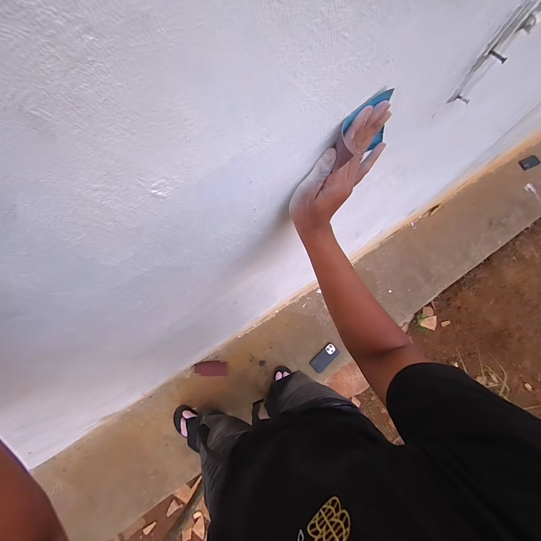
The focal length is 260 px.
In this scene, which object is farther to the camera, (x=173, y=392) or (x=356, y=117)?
(x=173, y=392)

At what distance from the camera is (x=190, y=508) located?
104.5 centimetres

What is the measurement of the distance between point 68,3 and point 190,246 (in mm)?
226

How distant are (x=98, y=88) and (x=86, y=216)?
9.4cm

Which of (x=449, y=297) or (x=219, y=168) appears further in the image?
(x=449, y=297)

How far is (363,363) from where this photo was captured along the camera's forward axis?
1.395 feet

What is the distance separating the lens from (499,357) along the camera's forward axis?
6.102ft

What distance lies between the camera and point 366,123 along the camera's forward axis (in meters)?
0.286

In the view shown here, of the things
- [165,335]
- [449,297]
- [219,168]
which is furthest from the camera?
[449,297]

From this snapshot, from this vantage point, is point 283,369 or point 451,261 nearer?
point 283,369

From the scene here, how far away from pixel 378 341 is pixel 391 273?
4.502 feet

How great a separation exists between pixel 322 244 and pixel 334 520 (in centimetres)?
30.2

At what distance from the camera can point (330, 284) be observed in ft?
1.357

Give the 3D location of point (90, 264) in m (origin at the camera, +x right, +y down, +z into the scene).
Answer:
(-0.166, -0.005, 0.238)

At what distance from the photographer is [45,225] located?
177 millimetres

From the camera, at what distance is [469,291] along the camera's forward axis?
190.1 centimetres

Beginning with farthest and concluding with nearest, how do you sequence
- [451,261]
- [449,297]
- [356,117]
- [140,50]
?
[449,297] > [451,261] > [356,117] > [140,50]

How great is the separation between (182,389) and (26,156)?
1.478m

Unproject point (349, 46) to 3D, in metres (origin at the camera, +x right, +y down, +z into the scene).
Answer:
(0.061, -0.172, 0.199)

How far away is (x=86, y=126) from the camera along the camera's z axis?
5.56 inches

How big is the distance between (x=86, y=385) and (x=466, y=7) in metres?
0.816

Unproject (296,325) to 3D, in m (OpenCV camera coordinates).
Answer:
(0.152, 0.315, 1.498)

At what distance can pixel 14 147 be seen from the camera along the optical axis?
0.430 ft
